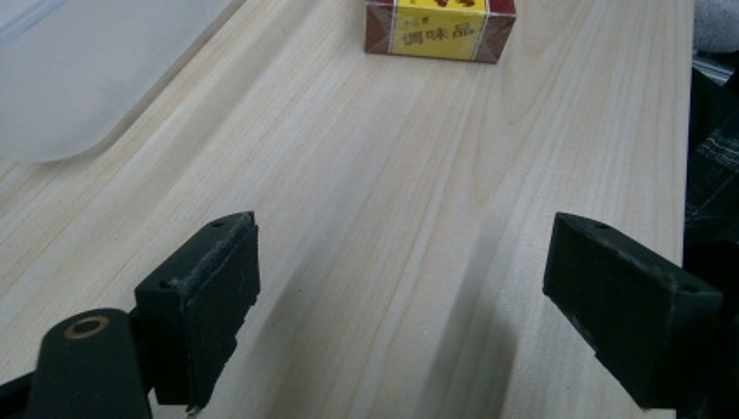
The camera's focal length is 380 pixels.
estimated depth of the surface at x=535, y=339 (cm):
11.4
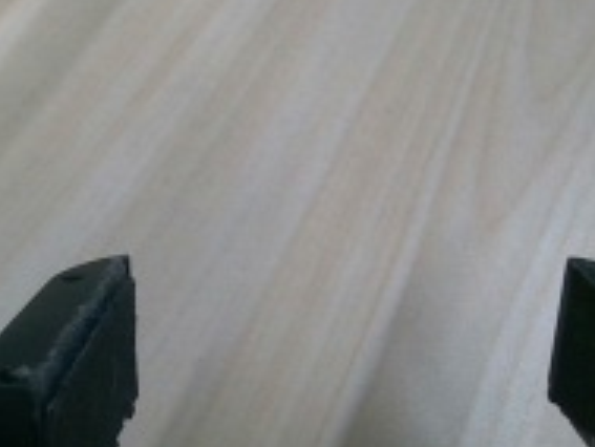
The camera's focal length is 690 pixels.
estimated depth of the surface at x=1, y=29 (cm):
15.7
